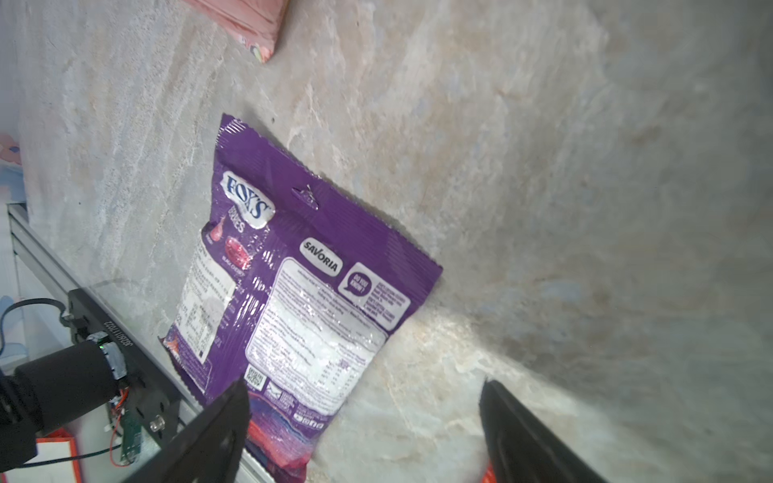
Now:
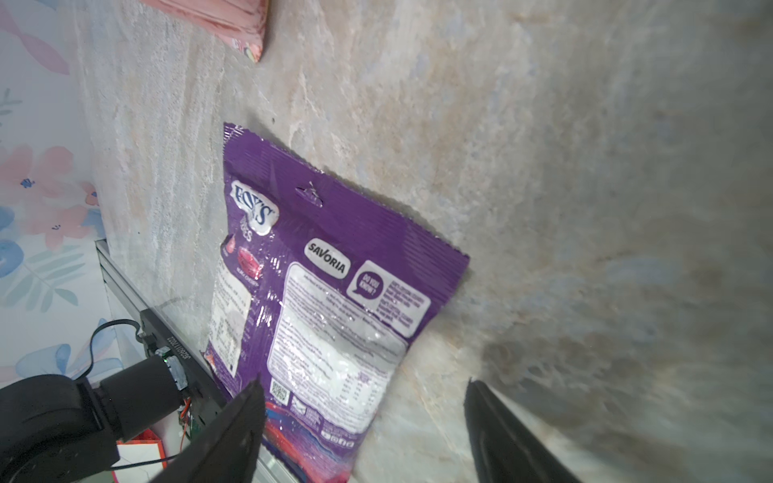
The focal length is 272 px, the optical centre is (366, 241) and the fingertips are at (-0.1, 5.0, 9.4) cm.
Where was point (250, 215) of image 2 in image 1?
[243, 207]
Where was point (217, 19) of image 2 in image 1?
[239, 21]
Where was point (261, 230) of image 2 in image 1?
[255, 224]
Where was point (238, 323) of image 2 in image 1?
[217, 310]
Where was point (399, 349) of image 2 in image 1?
[380, 340]
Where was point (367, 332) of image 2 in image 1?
[353, 324]
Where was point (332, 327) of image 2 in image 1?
[320, 319]
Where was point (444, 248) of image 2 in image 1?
[423, 259]
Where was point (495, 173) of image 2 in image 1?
[470, 204]
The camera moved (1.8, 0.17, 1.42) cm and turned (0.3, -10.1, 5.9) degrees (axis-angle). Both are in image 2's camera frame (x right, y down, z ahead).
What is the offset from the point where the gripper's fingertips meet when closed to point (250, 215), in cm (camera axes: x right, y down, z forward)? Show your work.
Same point in image 1: (243, 207)
Lens distortion: small
With the camera's turn undone = (243, 207) rotated by (-0.3, 10.1, -5.9) degrees = (294, 220)
Parallax in x = 294 − 250 = 44 px
Pixels from centre = 294 − 366 = -72 px
Depth = (focal length × move right − pixels from centre × move ahead) ÷ parallax = (272 × 1.8 − (-72) × 1.42) ÷ 44 = (489.6 − (-102.24)) ÷ 44 = 591.84 ÷ 44 = 13.5 cm
Right of the camera = (x − centre x) × depth ÷ focal length = (250 − 366) × 13.5 ÷ 272 = -5.8 cm
Down from the camera = (y − centre y) × depth ÷ focal length = (215 − 241) × 13.5 ÷ 272 = -1.3 cm
From the fingertips = (right, down, depth) − fingertips = (-5.8, -1.3, 13.5) − (-0.1, 5.0, 9.4) = (-5.7, -6.3, 4.1) cm
Between the fingers? no
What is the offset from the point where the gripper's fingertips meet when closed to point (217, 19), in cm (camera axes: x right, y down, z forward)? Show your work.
Same point in image 1: (239, 21)
Lens distortion: small
With the camera's turn undone = (239, 21) rotated by (-0.3, 10.1, -5.9) degrees = (274, 49)
Parallax in x = 274 − 217 = 57 px
Pixels from centre = 274 − 366 = -92 px
Depth = (focal length × move right − pixels from centre × move ahead) ÷ parallax = (272 × 1.8 − (-92) × 1.42) ÷ 57 = (489.6 − (-130.64)) ÷ 57 = 620.24 ÷ 57 = 10.9 cm
Right of the camera ≈ -5.9 cm
Down from the camera ≈ -8.4 cm
From the fingertips = (right, down, depth) − fingertips = (-5.9, -8.4, 10.9) − (-0.1, 5.0, 9.4) = (-5.8, -13.4, 1.5) cm
Between the fingers? no
